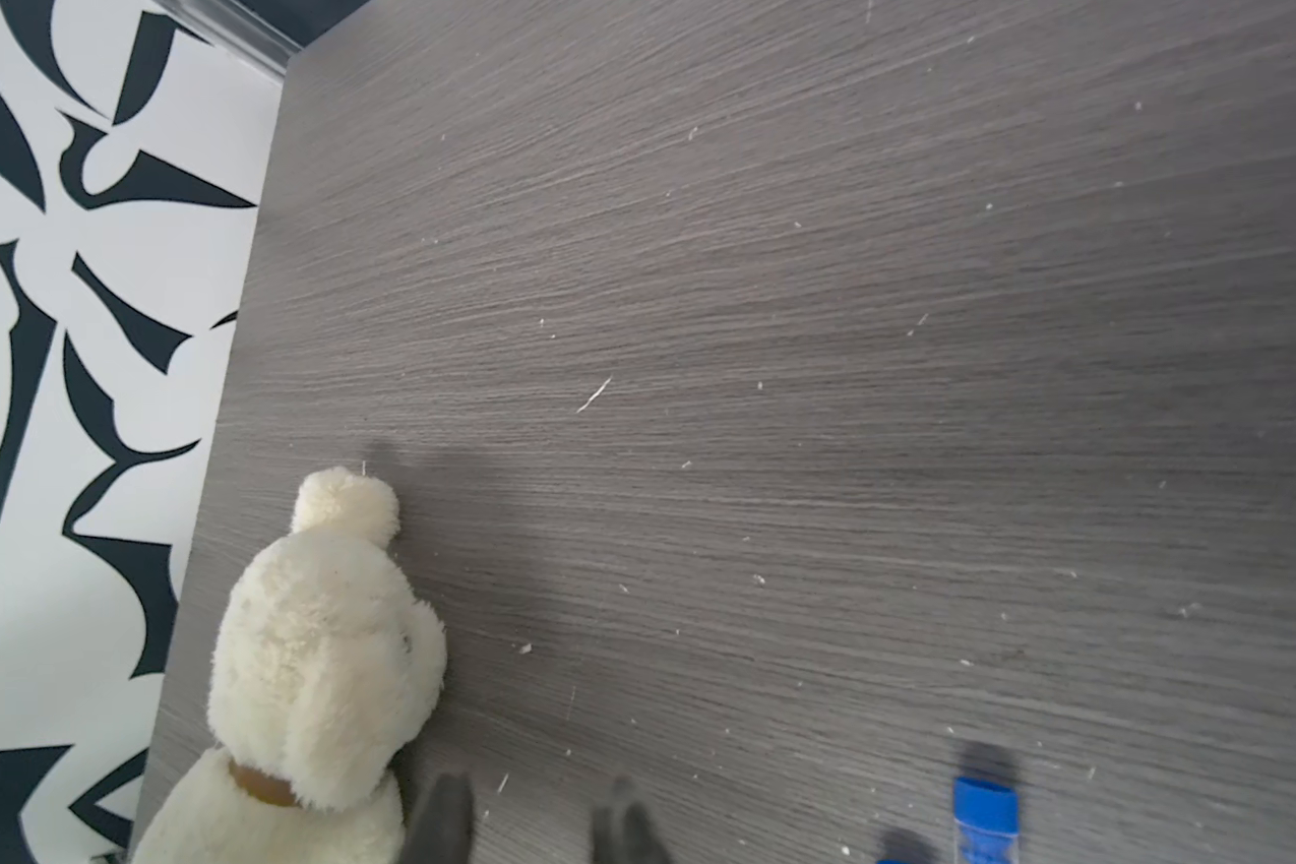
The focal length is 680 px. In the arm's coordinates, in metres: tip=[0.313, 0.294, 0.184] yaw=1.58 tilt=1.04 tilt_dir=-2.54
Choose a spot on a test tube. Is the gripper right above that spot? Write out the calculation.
Test tube: pixel (987, 805)
Where the gripper would land: (933, 736)
Error right in the picture ≈ 0.014 m
Error up in the picture ≈ -0.015 m
Picture right, in the arm's axes = (cos(yaw), sin(yaw)) = (cos(1.58), sin(1.58)) = (-0.009, 1.000)
Picture up, in the arm's axes = (-sin(yaw), cos(yaw)) = (-1.000, -0.009)
Move = error right · picture right + error up · picture up = 0.014 · (-0.009, 1.000) + (-0.015) · (-1.000, -0.009) = (0.015, 0.014) m
New position = tip + move = (0.313, 0.294) + (0.015, 0.014) = (0.328, 0.308) m
Length of the move = √(0.015² + 0.014²) = 0.021 m
Lined up (within 0.02 m)? 0.021 ≥ 0.02, so no
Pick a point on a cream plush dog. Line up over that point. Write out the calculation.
Cream plush dog: pixel (268, 848)
Where the gripper would land: (933, 736)
Error right in the picture ≈ -0.240 m
Error up in the picture ≈ -0.051 m
Picture right, in the arm's axes = (cos(yaw), sin(yaw)) = (cos(1.58), sin(1.58)) = (-0.009, 1.000)
Picture up, in the arm's axes = (-sin(yaw), cos(yaw)) = (-1.000, -0.009)
Move = error right · picture right + error up · picture up = -0.240 · (-0.009, 1.000) + (-0.051) · (-1.000, -0.009) = (0.053, -0.240) m
New position = tip + move = (0.313, 0.294) + (0.053, -0.240) = (0.366, 0.054) m
Length of the move = √(0.053² + (-0.240)²) = 0.246 m
Already lined up (within 0.02 m)? 0.246 ≥ 0.02, so no
